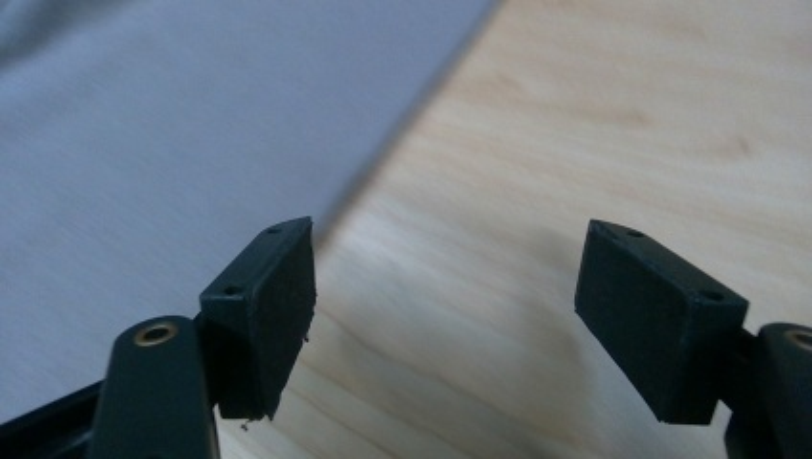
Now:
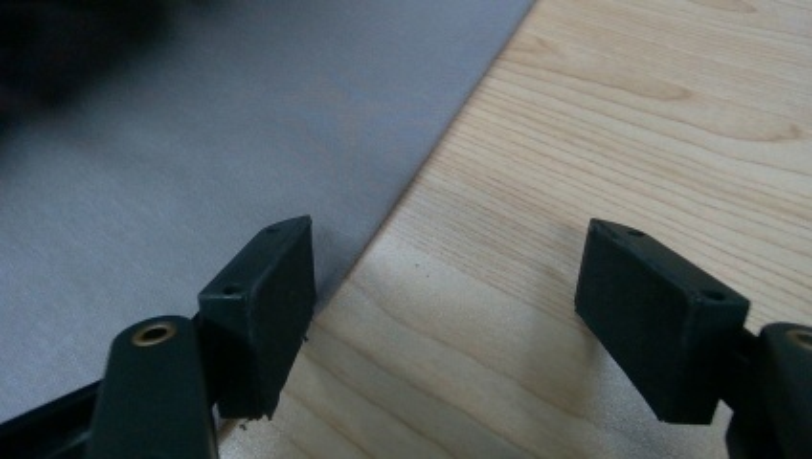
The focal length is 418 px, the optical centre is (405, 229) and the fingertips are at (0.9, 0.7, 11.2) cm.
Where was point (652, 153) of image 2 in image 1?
[610, 174]
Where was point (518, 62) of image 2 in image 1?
[477, 94]
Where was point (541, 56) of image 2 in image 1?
[500, 89]
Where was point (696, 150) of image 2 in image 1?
[652, 170]
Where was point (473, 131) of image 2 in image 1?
[435, 159]
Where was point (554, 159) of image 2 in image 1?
[515, 182]
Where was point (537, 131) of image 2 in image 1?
[497, 157]
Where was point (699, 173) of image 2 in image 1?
[656, 190]
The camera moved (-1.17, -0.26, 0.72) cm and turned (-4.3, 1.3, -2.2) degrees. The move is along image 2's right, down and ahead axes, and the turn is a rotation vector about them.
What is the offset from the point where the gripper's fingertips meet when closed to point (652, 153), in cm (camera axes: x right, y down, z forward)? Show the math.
In image 1: (610, 174)
Lens distortion: small
Without the rotation = (610, 174) rotated by (4.3, -1.3, 2.2) degrees = (603, 150)
Disparity in x = 603 − 652 = -49 px
Pixels from centre = 603 − 405 = 198 px
Depth = (focal length × move right − pixels from centre × move ahead) ÷ disparity = (418 × (-1.17) − 198 × 0.72) ÷ (-49) = (-489.06 − 142.56) ÷ (-49) = -631.62 ÷ (-49) = 12.9 cm
Right of the camera = (x − centre x) × depth ÷ focal length = (652 − 405) × 12.9 ÷ 418 = 7.6 cm
Down from the camera = (y − centre y) × depth ÷ focal length = (153 − 229) × 12.9 ÷ 418 = -2.3 cm
Offset = (right, down, depth) − fingertips = (7.6, -2.3, 12.9) − (0.9, 0.7, 11.2) = (6.7, -3.0, 1.7) cm
Between the fingers? no
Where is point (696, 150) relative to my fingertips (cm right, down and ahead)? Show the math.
In image 1: (652, 170)
Lens distortion: small
Without the rotation = (652, 170) rotated by (4.3, -1.3, 2.2) degrees = (645, 148)
Disparity in x = 645 − 696 = -51 px
Pixels from centre = 645 − 405 = 240 px
Depth = (focal length × move right − pixels from centre × move ahead) ÷ disparity = (418 × (-1.17) − 240 × 0.72) ÷ (-51) = (-489.06 − 172.8) ÷ (-51) = -661.86 ÷ (-51) = 13.0 cm
Right of the camera = (x − centre x) × depth ÷ focal length = (696 − 405) × 13.0 ÷ 418 = 9.1 cm
Down from the camera = (y − centre y) × depth ÷ focal length = (150 − 229) × 13.0 ÷ 418 = -2.5 cm
Offset = (right, down, depth) − fingertips = (9.1, -2.5, 13.0) − (0.9, 0.7, 11.2) = (8.2, -3.2, 1.8) cm
Between the fingers? no
